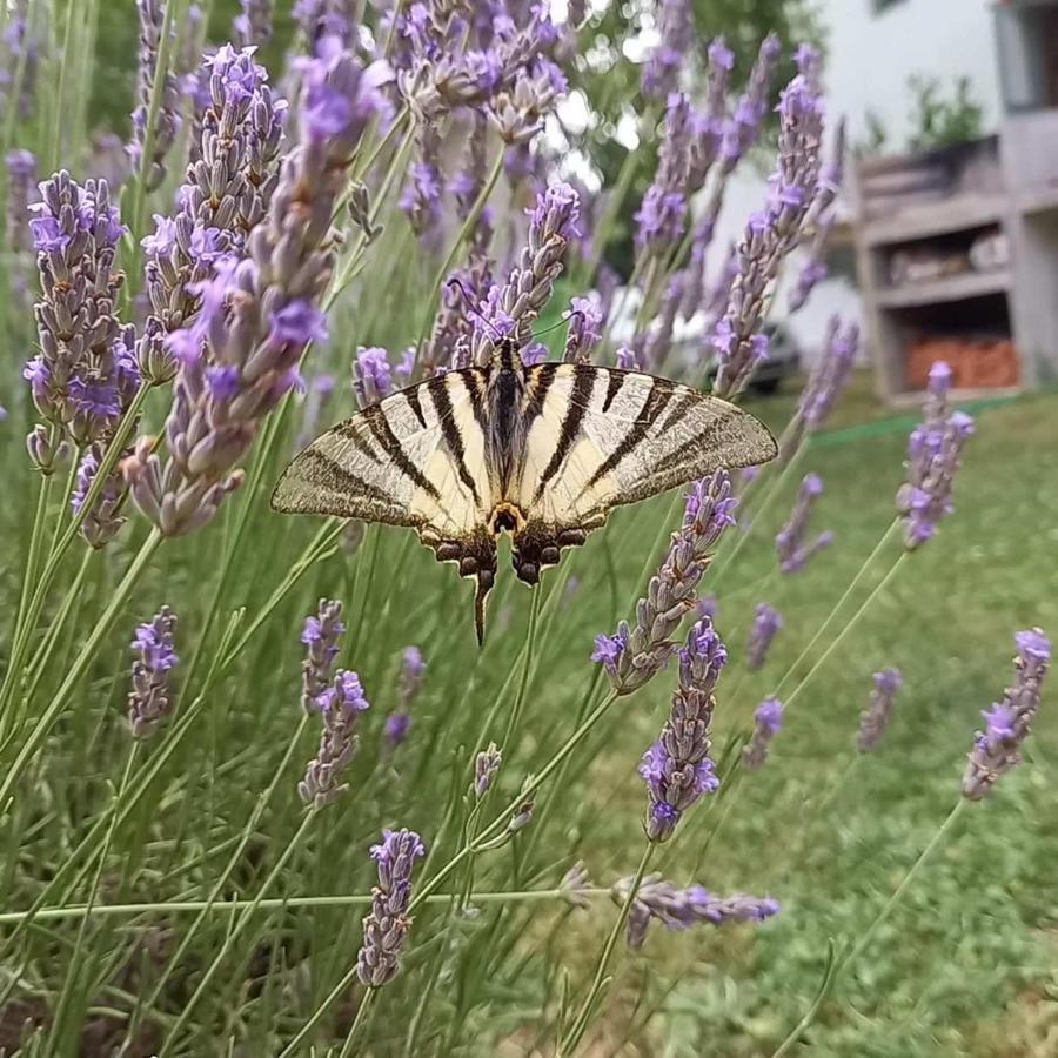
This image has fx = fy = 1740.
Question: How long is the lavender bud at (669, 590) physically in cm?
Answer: 3.5

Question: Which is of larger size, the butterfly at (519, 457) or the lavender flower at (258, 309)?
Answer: butterfly

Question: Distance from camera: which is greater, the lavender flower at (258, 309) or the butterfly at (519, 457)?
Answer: butterfly

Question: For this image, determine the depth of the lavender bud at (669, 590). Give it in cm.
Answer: 25.1

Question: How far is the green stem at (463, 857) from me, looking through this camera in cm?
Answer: 26.6

